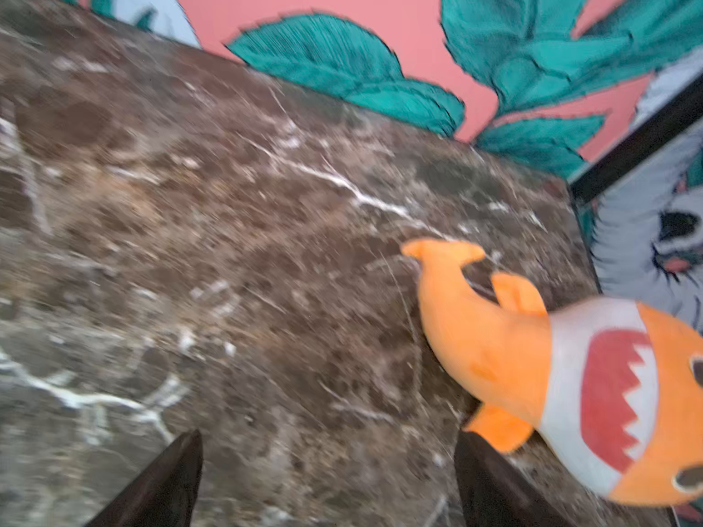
Q: Would you say pixel (336, 160) sits under 69 centimetres away from the camera? (yes/no)
A: Yes
Q: Tell me the distance from the camera to pixel (74, 173). No need to be exact. Spell it out.
A: Twenty-four centimetres
Q: What distance separates pixel (144, 285) from the camera? No need to be exact. Spell it out.
A: Twenty-two centimetres
Q: Tell me the distance from the viewpoint to pixel (549, 488). No need to be exact. Spell it out.
A: Twenty-four centimetres
Q: In this picture, how far from the camera is pixel (277, 20)? No need to be exact. Spell it out.
A: Thirty-eight centimetres
